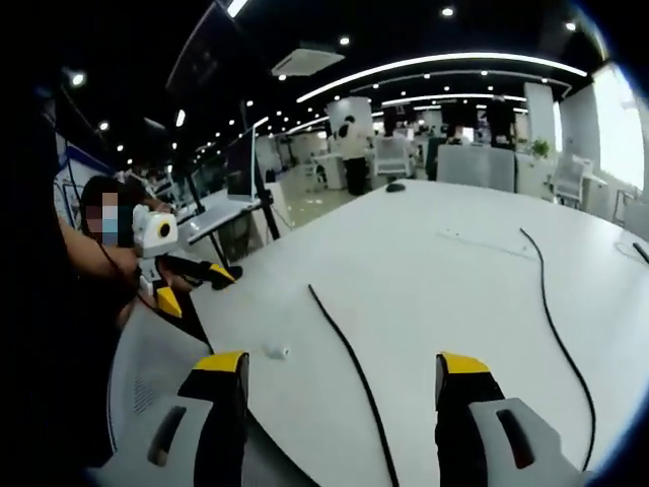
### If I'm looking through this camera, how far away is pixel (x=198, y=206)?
About 1.320 m.

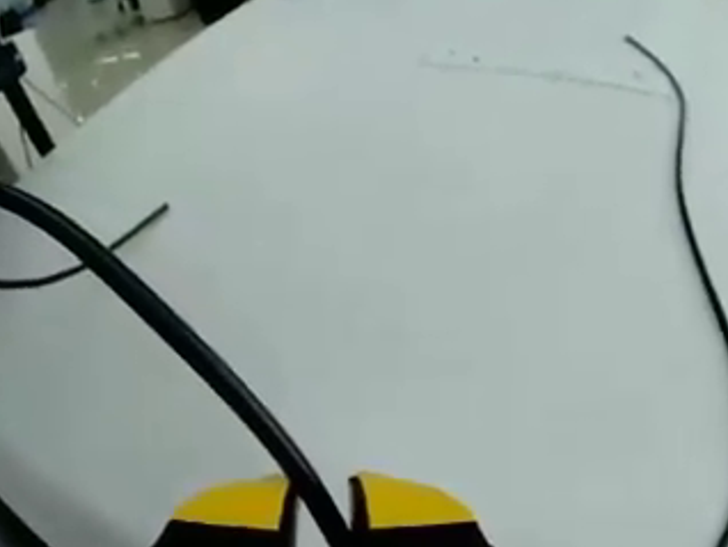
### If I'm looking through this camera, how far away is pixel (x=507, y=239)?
About 0.330 m.

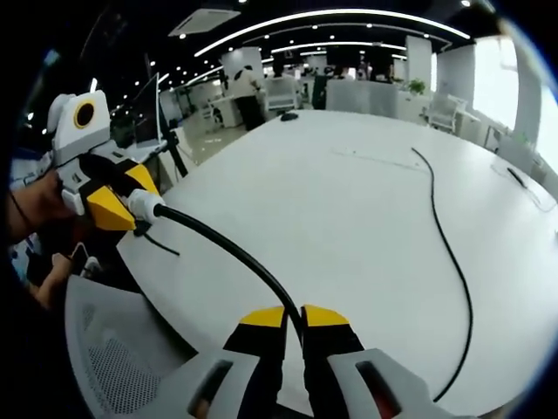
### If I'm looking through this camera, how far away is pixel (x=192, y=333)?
About 0.201 m.

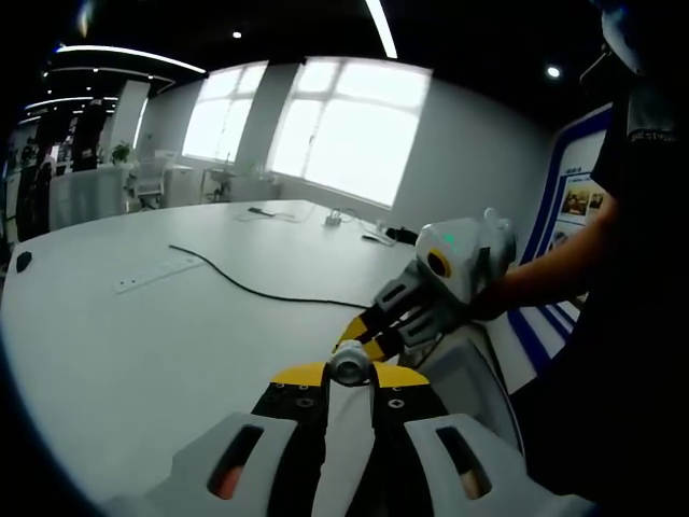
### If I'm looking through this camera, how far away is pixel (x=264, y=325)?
About 0.438 m.

